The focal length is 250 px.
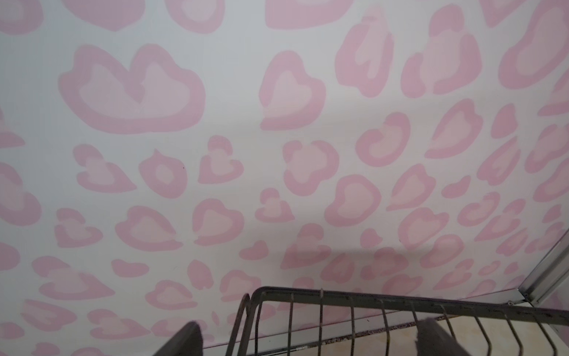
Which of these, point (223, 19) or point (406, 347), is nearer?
point (223, 19)

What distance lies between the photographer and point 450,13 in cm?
19.9

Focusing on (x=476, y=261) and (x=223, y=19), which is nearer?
(x=223, y=19)

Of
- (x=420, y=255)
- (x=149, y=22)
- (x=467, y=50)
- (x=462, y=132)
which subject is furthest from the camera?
(x=420, y=255)

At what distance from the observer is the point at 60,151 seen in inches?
8.96

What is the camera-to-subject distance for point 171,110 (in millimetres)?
219

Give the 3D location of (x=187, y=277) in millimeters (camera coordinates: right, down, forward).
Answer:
(-123, 121, 323)

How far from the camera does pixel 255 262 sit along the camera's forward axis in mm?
323

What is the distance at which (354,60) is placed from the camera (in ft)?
0.694

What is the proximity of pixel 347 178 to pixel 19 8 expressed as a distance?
0.275m

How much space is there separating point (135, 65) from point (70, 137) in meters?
0.083

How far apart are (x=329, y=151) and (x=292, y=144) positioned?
1.55 inches

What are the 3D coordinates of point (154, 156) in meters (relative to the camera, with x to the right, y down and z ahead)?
(-0.116, -0.017, 0.238)

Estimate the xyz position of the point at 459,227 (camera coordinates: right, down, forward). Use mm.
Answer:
(256, 67, 333)

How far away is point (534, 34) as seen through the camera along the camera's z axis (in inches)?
8.27

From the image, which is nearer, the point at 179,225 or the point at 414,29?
the point at 414,29

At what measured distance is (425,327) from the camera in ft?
0.267

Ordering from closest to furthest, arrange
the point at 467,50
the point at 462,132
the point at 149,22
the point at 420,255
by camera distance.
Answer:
the point at 149,22 < the point at 467,50 < the point at 462,132 < the point at 420,255

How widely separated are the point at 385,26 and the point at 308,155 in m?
0.121

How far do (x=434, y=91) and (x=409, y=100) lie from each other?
0.084 feet

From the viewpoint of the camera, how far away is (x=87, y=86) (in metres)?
0.205

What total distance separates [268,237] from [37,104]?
227 mm

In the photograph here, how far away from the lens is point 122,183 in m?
0.248
